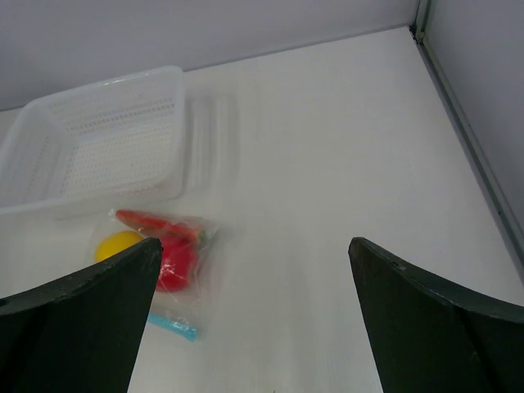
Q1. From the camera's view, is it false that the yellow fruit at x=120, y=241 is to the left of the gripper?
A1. No.

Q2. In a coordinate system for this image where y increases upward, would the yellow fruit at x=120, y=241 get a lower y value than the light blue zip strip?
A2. No.

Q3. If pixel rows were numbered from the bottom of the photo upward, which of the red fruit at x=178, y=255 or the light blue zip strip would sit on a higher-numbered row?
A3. The red fruit.

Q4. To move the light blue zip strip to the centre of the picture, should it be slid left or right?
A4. Right.

